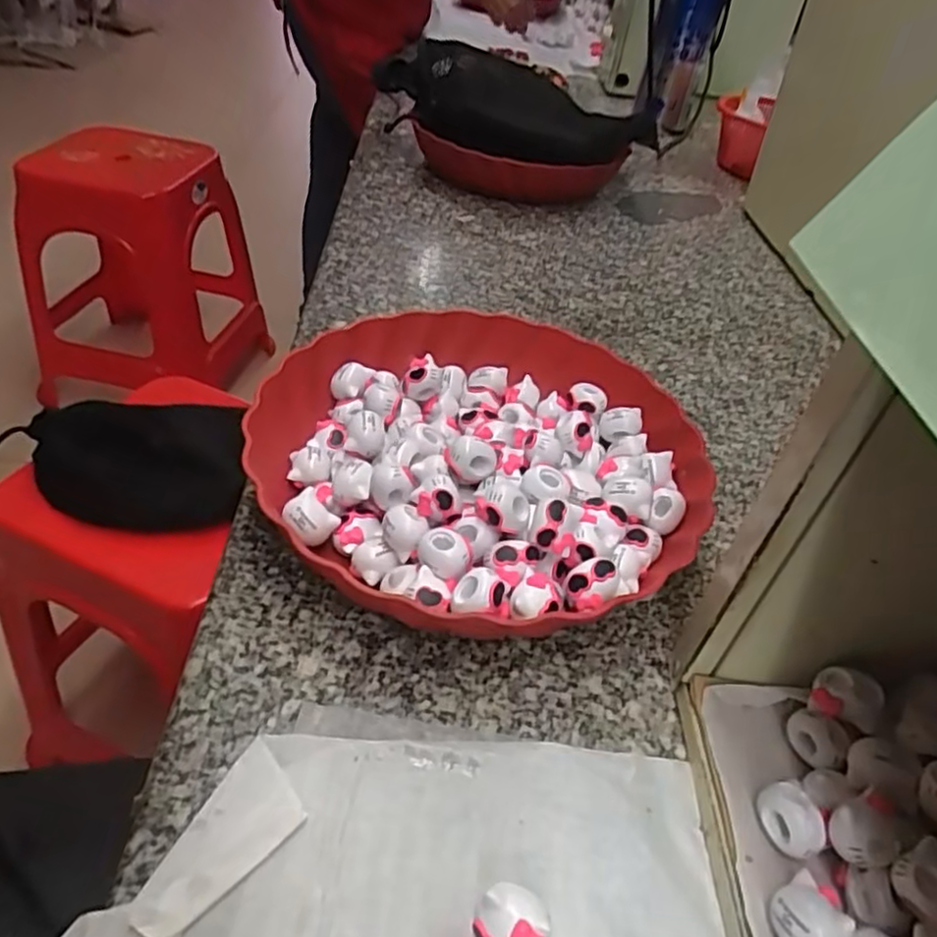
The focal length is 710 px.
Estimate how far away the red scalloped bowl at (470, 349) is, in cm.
39.7
